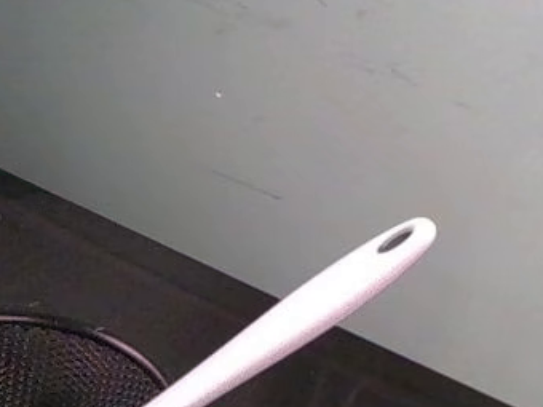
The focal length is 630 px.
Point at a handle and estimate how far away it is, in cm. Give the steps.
Pixel: (309, 312)
Edges: (230, 342), (253, 375)
Span in the image = √((253 - 230)² + (375 - 342)²) = 40 px
True span ≈ 1.1 cm
Depth = focal length · true span / span in the image = 630 · 1.1 / 40 = 17.3 cm
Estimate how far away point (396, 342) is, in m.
0.790
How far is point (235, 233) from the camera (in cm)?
80.1
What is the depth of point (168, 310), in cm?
39.9
